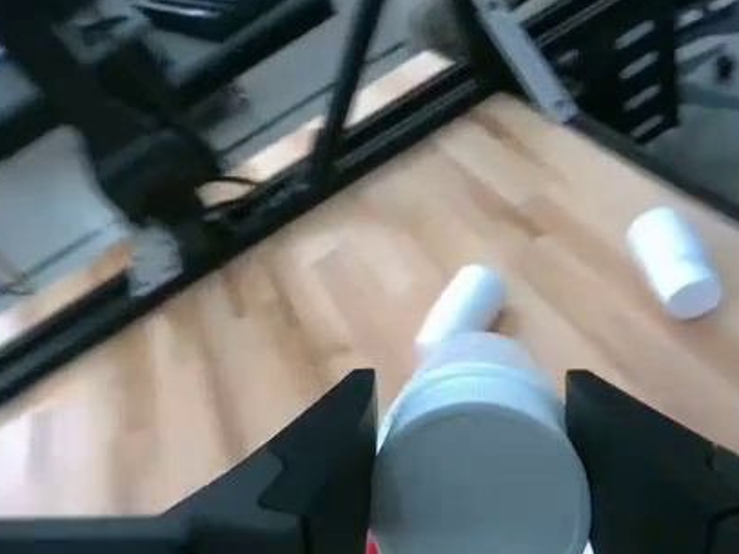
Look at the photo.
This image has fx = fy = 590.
[INFO] camera depth of the point at (197,289): 620 mm
[INFO] distance from camera to the point at (155,118): 552 mm
[INFO] Euclidean distance the point at (197,289) to the point at (155,118): 171 mm
